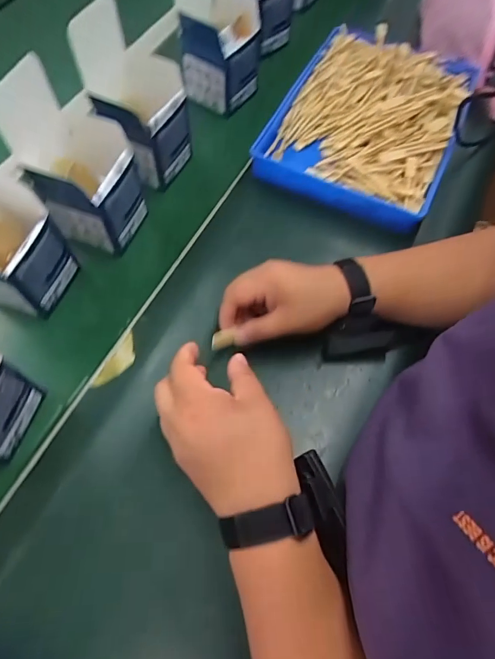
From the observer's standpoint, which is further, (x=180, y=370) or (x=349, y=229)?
(x=349, y=229)

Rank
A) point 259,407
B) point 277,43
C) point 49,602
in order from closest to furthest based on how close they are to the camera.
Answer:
1. point 259,407
2. point 49,602
3. point 277,43

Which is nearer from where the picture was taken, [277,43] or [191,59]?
[191,59]

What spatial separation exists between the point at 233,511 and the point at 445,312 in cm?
28.7

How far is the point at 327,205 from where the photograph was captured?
20.83 inches

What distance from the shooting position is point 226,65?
0.549 m

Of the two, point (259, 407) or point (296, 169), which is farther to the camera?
point (296, 169)

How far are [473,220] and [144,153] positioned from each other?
518mm

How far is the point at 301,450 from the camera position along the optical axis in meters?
0.407

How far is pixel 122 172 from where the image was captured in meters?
0.445

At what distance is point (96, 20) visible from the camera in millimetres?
404

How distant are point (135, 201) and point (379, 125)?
1.139ft

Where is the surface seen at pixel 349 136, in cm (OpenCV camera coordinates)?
(14.0, -26.6, 57.5)

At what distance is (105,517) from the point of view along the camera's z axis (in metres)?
0.428

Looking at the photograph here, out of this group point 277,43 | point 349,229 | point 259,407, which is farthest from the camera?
point 277,43

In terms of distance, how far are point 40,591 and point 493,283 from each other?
0.516 metres

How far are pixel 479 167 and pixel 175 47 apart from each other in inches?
18.47

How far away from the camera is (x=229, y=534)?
0.963 feet

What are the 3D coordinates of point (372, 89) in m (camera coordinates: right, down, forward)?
(0.179, -0.344, 0.597)

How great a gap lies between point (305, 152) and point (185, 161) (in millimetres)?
166

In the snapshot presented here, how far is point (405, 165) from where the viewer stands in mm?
540

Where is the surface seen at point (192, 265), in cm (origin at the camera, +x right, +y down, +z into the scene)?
(-6.6, -7.7, 50.7)

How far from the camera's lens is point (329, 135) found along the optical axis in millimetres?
582
